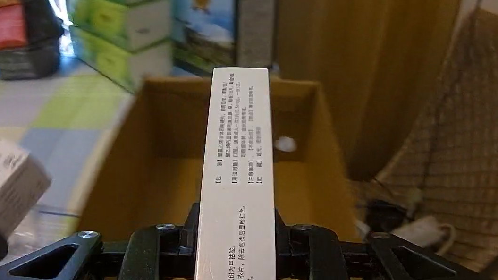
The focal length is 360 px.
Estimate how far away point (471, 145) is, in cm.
60.3
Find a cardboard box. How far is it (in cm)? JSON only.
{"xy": [223, 12], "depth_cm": 55.5}
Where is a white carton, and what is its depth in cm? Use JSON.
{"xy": [234, 276], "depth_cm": 8.9}
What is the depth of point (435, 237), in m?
0.61
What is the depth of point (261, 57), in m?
0.65
